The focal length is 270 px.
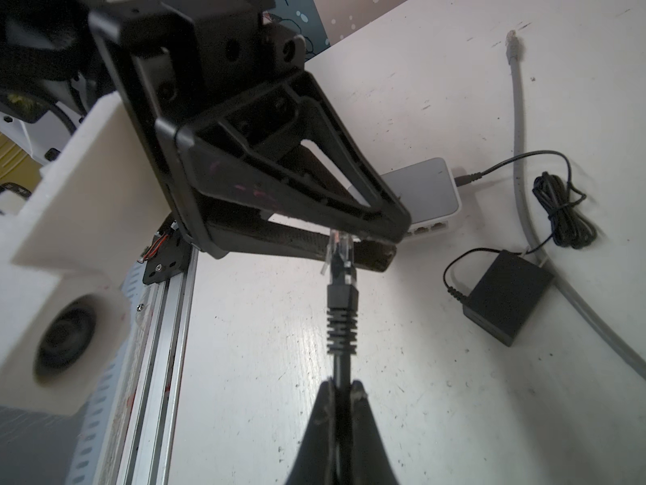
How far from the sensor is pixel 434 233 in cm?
24.1

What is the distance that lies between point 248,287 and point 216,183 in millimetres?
227

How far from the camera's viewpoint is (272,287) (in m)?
0.296

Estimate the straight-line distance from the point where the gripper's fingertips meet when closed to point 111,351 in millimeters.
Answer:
77

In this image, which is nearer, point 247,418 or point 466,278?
point 466,278

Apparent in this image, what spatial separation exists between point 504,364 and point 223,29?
0.227 m

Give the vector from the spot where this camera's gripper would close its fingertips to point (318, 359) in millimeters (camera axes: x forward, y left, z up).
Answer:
(140, 9, -45)

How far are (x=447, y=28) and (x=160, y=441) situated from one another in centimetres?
58.4

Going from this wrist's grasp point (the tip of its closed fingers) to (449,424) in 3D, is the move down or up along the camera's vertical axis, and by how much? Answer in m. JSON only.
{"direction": "down", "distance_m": 0.063}

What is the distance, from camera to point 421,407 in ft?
0.610

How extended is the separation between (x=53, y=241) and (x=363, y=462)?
95mm

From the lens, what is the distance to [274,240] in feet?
0.394

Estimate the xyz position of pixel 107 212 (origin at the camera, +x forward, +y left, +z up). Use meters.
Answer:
(0.096, 0.071, 0.009)

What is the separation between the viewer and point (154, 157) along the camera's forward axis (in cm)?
10.4

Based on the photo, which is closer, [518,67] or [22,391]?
[22,391]

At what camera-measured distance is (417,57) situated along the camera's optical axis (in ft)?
1.242

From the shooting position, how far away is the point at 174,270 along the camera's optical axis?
0.369 meters

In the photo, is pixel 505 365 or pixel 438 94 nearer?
pixel 505 365

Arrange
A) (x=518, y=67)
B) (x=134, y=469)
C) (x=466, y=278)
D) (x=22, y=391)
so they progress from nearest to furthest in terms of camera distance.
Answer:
(x=22, y=391) → (x=466, y=278) → (x=134, y=469) → (x=518, y=67)

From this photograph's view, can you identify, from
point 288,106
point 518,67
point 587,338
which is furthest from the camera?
point 518,67

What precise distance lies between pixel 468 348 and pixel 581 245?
10.4 centimetres

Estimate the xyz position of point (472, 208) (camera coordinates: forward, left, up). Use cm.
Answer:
(23.5, -13.5, 2.8)

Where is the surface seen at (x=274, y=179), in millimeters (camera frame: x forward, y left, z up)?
(95, 16, 20)

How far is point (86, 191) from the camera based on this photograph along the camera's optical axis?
3.40 inches

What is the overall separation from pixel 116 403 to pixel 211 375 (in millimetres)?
125

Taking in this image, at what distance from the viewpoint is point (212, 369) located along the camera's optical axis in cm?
28.2

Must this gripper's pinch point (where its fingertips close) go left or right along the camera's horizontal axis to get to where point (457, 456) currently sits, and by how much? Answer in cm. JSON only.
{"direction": "right", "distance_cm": 7.9}
